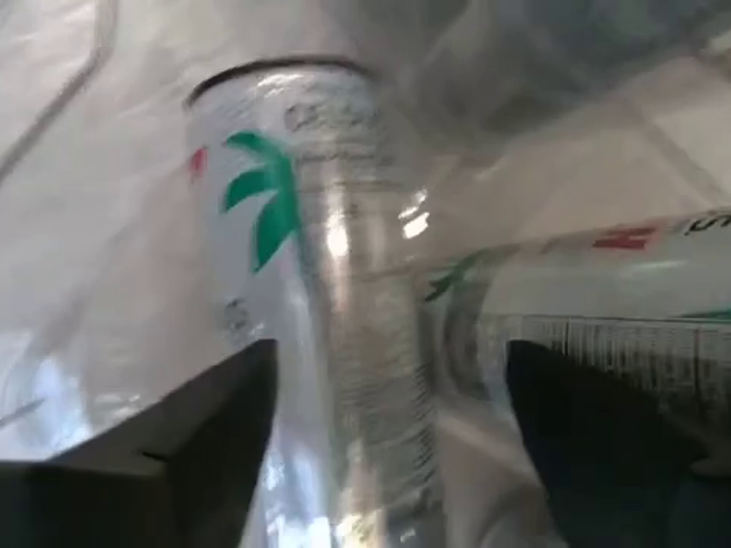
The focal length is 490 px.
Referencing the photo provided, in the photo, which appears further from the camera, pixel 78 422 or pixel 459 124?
pixel 459 124

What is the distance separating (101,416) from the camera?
15.1cm

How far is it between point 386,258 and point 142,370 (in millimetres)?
92

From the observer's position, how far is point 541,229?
0.193 metres

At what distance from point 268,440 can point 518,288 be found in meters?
0.063

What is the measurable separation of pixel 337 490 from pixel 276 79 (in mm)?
89

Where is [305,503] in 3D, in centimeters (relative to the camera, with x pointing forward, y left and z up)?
(10.3, 1.3, -4.8)

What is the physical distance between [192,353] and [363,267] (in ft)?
0.259

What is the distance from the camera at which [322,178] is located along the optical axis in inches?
4.25

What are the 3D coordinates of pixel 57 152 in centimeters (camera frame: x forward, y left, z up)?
(14.9, 9.5, 3.7)

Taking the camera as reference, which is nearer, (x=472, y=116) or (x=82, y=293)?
(x=82, y=293)

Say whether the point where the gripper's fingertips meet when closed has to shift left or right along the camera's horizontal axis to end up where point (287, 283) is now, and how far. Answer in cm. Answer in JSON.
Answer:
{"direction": "left", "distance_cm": 2.5}

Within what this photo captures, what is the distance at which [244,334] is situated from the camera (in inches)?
4.25

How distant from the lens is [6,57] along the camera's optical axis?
0.478 feet

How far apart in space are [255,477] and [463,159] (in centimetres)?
13.7

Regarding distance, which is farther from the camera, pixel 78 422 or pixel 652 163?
pixel 652 163

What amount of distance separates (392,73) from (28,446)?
17.0cm

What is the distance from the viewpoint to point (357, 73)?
0.384 feet

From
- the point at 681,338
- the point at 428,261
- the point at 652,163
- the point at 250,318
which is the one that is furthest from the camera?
the point at 652,163

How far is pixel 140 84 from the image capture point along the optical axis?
0.156 m

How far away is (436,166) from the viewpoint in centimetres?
18.2

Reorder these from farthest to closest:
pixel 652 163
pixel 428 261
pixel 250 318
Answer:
1. pixel 652 163
2. pixel 428 261
3. pixel 250 318

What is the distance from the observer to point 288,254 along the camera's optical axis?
10.5 cm

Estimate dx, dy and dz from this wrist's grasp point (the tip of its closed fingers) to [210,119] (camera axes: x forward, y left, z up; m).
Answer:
(0.001, 0.043, 0.055)

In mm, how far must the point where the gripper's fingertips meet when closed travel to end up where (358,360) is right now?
10

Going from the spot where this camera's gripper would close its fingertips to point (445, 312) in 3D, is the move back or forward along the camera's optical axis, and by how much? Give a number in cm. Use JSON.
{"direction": "forward", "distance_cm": 2.5}

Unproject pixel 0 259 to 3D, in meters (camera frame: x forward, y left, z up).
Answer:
(0.144, 0.109, 0.004)
